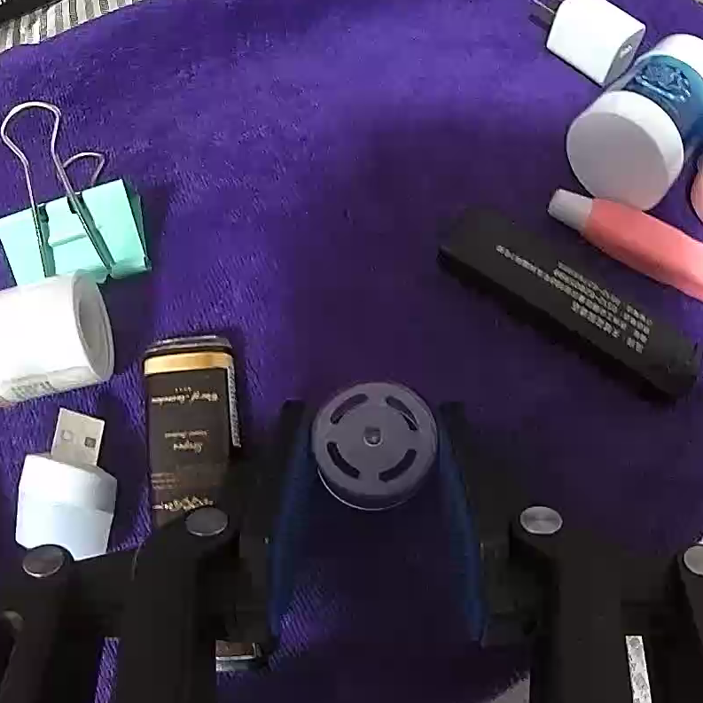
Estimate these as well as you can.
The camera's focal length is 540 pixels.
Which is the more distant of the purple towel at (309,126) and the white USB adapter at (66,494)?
The purple towel

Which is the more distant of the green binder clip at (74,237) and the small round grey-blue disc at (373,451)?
The green binder clip

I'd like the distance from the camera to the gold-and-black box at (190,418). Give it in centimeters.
Around 11.6 cm

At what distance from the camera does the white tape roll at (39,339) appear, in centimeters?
Around 10.6 cm

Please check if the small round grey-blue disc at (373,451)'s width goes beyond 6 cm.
Nope

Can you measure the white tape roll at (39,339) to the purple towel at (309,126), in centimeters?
Around 10.6 cm

